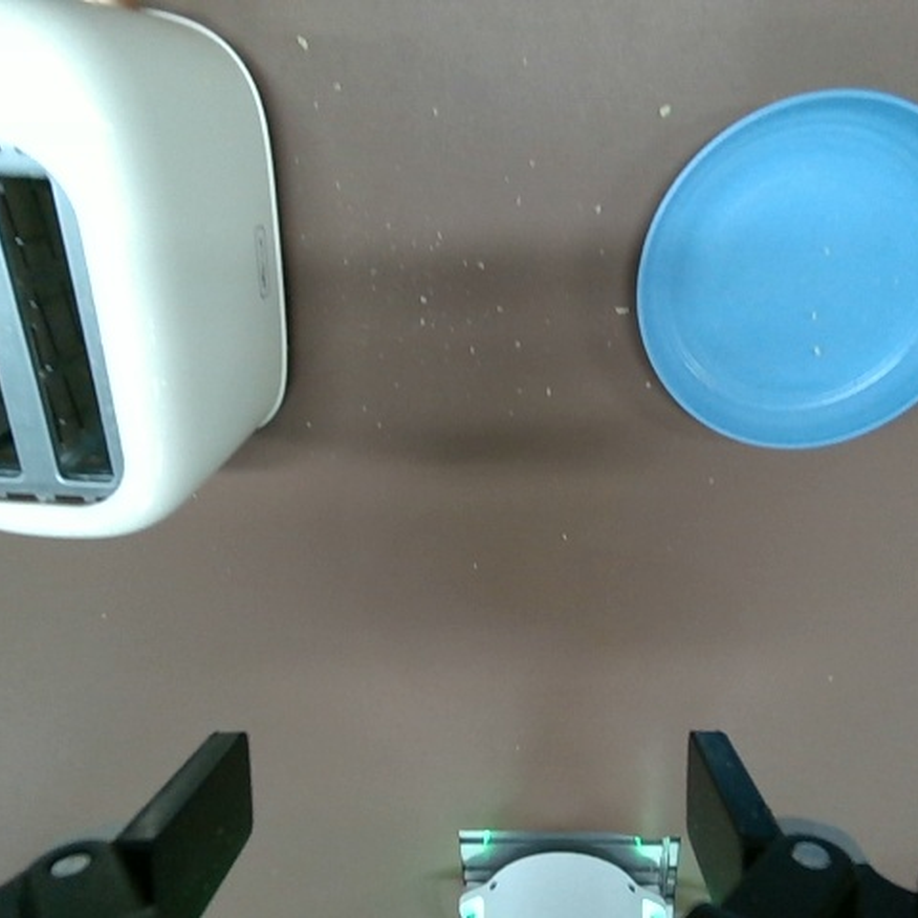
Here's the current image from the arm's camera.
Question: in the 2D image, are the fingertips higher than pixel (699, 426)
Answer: no

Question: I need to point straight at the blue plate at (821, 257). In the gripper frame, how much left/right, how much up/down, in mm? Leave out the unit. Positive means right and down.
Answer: 184, -160

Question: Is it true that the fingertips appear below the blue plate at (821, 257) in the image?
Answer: yes

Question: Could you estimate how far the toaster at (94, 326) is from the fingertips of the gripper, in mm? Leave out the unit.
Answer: 237

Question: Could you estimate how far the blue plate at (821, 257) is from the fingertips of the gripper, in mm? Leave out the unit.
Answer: 369

